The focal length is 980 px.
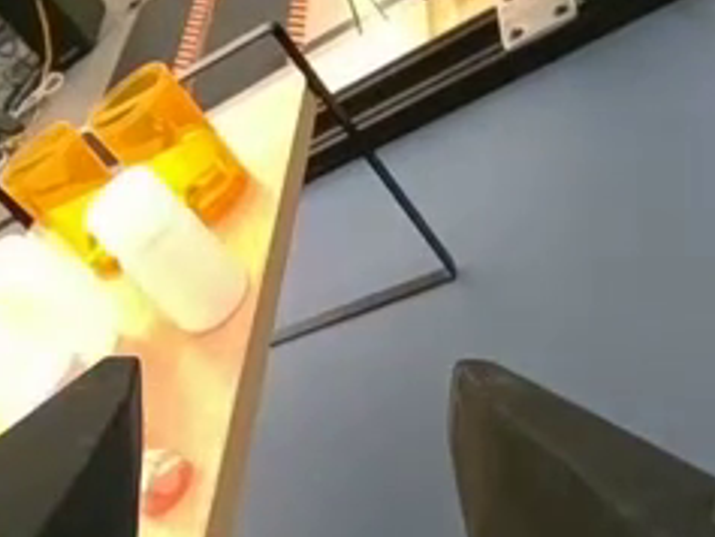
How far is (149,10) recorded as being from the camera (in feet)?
12.64

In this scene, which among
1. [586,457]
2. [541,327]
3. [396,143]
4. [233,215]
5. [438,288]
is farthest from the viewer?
[396,143]

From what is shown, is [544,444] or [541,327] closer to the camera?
[544,444]

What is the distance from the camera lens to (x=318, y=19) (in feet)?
9.66

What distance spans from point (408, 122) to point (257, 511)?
0.29m

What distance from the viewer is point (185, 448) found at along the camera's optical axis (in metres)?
0.33

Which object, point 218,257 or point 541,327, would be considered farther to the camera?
point 541,327

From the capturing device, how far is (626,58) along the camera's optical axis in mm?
602

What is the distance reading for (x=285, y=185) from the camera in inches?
16.54

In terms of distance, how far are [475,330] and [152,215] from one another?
0.731ft

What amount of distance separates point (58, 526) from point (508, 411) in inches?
1.70

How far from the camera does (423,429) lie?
48.8 centimetres

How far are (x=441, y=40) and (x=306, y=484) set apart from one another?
34.5cm

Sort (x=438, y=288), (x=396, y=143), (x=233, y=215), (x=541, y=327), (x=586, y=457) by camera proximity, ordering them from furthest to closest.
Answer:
(x=396, y=143), (x=438, y=288), (x=541, y=327), (x=233, y=215), (x=586, y=457)

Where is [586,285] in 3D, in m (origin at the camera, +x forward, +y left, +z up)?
(0.496, -0.108, -0.007)

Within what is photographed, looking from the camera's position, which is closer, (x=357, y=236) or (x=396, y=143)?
(x=357, y=236)

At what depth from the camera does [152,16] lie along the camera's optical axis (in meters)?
3.77

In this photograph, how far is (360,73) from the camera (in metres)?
0.76

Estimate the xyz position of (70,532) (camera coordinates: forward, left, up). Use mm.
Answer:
(69, 21, -19)

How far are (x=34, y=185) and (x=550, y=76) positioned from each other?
13.54 inches

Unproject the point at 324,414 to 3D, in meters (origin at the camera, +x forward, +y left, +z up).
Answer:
(0.534, 0.020, -0.079)

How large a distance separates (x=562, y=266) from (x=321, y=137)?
24.8 centimetres

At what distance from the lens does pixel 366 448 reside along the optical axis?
0.50 metres
